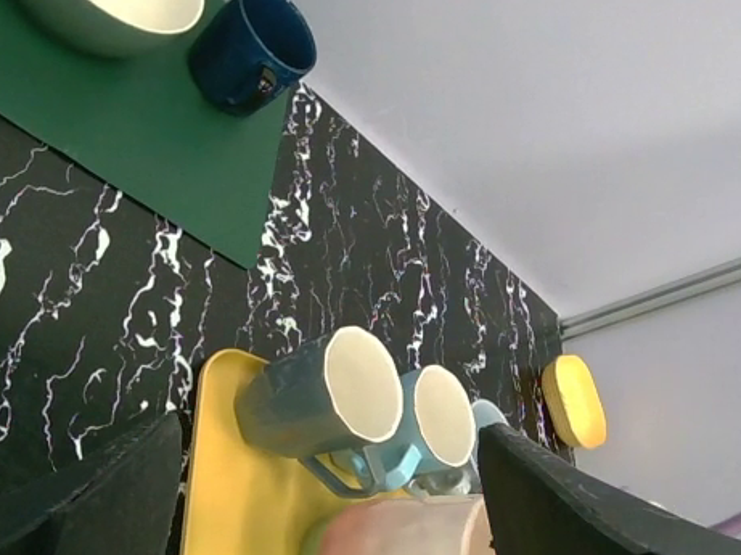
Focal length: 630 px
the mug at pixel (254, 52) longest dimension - 4.6 inches
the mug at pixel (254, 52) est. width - 3.3 inches
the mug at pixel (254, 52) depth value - 20.5 inches
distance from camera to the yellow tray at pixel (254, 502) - 18.8 inches
